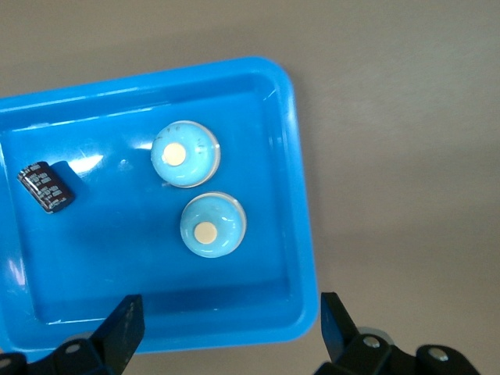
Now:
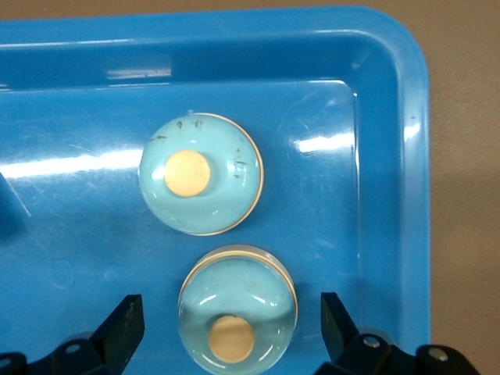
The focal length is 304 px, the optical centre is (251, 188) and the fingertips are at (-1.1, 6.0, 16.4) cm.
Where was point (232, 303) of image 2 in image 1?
[205, 216]
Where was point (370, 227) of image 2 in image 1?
[279, 172]
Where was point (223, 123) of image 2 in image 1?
[191, 126]
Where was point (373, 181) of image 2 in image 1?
[277, 147]
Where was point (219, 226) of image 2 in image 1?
[195, 180]
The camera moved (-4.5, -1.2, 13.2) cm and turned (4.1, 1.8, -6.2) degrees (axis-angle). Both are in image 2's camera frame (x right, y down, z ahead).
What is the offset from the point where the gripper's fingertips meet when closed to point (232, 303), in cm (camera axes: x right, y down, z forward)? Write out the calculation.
Same point in image 1: (205, 216)
Lens distortion: small
With the camera's turn undone = (205, 216) rotated by (-4.1, -1.8, 6.2) degrees = (191, 233)
Shift in y = 233 - 303 = -70 px
Pixels from centre = 233 - 188 = 45 px
Depth = (focal length * move down - pixels from centre * move ahead) / shift = (304 * (-1.2) - 45 * 13.2) / (-70) = (-364.8 - 594) / (-70) = -958.8 / (-70) = 13.7 cm
Right of the camera = (x - centre x) * depth / focal length = (232 - 251) * 13.7 / 304 = -0.9 cm
Down from the camera = (y - centre y) * depth / focal length = (303 - 188) * 13.7 / 304 = 5.2 cm
From the fingertips = (right, down, depth) - fingertips = (-0.9, 5.2, 13.7) - (-1.1, 6.0, 16.4) = (0.2, -0.8, -2.7) cm
Is that point where the fingertips would close? maybe
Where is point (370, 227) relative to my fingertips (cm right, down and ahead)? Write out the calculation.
Same point in image 1: (279, 172)
Lens distortion: small
With the camera's turn undone = (279, 172) rotated by (-4.1, -1.8, 6.2) degrees = (270, 196)
Shift in x = 270 - 370 = -100 px
Pixels from centre = 270 - 251 = 19 px
Depth = (focal length * move right - pixels from centre * move ahead) / shift = (304 * (-4.5) - 19 * 13.2) / (-100) = (-1368 - 250.8) / (-100) = -1618.8 / (-100) = 16.2 cm
Right of the camera = (x - centre x) * depth / focal length = (370 - 251) * 16.2 / 304 = 6.3 cm
Down from the camera = (y - centre y) * depth / focal length = (227 - 188) * 16.2 / 304 = 2.1 cm
From the fingertips = (right, down, depth) - fingertips = (6.3, 2.1, 16.2) - (-1.1, 6.0, 16.4) = (7.4, -3.9, -0.2) cm
Is that point where the fingertips would close? no
